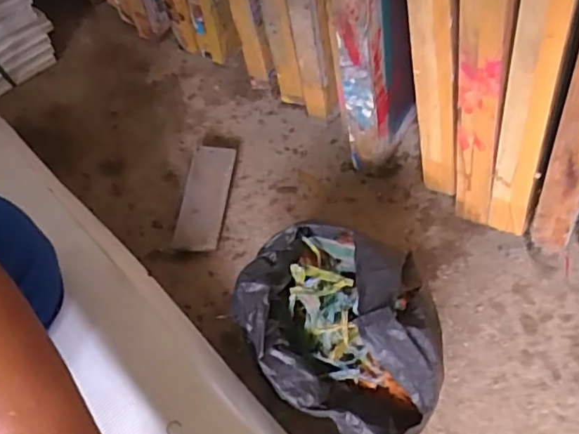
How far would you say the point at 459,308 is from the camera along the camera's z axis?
592 millimetres

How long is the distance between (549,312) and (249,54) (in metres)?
0.465

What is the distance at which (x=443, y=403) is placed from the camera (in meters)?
0.548

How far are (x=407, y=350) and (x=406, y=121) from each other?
1.114 ft

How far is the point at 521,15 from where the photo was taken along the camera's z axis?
0.414 metres

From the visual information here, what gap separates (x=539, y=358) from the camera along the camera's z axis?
56.4cm

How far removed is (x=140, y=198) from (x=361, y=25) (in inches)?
13.04

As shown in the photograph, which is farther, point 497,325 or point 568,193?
point 497,325

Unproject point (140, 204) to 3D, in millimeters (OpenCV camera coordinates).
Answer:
(-176, -17, 652)

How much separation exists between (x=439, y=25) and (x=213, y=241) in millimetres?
321

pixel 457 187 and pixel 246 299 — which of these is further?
pixel 457 187

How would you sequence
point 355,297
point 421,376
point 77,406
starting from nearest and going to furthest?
1. point 77,406
2. point 421,376
3. point 355,297

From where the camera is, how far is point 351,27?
49.6 cm

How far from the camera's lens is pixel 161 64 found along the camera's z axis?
747 mm

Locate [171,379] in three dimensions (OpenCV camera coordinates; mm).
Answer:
(-101, 139, 487)

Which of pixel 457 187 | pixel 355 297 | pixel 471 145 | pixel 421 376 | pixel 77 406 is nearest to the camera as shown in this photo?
pixel 77 406

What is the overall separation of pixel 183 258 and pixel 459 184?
31.5 centimetres

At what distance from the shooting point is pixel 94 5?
0.793 m

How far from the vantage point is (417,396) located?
0.425 m

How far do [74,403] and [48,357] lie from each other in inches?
1.36

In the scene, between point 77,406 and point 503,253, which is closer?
point 77,406

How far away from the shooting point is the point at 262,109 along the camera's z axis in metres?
0.721

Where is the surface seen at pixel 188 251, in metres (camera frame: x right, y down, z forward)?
(-0.111, 0.036, 0.614)
